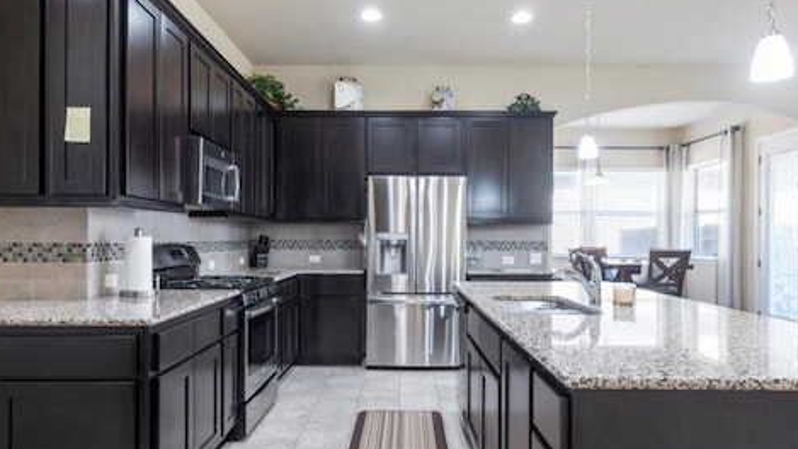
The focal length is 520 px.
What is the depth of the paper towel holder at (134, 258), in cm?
254.9
